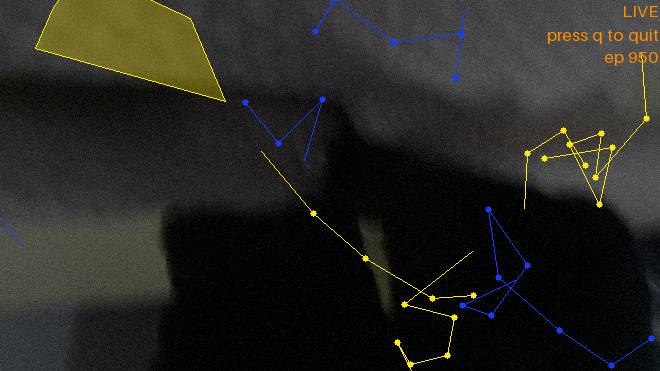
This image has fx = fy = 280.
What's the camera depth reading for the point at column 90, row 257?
7.7 inches

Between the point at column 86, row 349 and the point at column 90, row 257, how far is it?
14.9 inches

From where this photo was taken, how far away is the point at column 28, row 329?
16.5 inches

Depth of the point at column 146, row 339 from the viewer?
18.5 inches

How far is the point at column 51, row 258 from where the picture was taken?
7.3 inches

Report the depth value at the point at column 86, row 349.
17.0 inches

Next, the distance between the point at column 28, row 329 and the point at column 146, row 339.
6.5 inches

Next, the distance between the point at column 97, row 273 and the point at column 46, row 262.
2.2 inches

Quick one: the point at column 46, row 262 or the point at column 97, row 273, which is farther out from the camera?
The point at column 97, row 273

